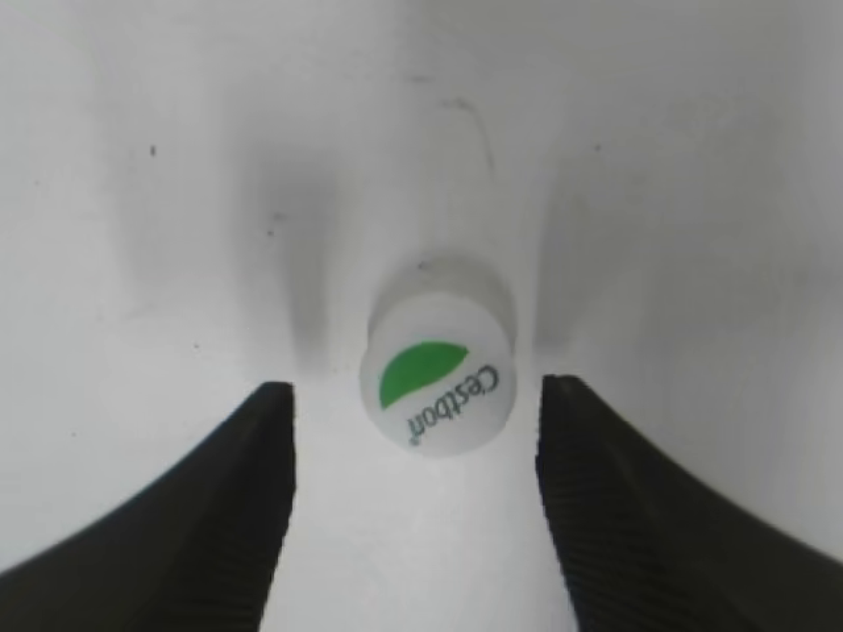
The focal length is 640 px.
Pointing the fingers straight at the white cap calls for a shift of 0.4 cm right and 1.1 cm up.
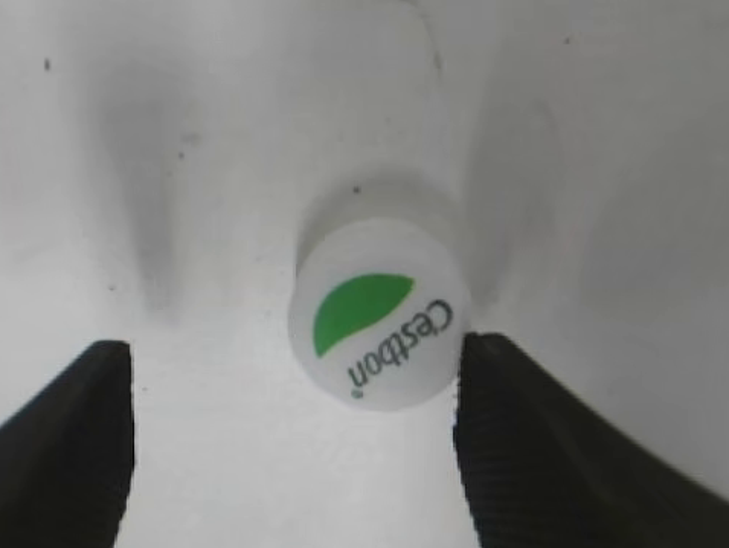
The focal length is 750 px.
Pointing the fingers straight at the cap calls for a shift of 1.3 cm right and 1.4 cm up.
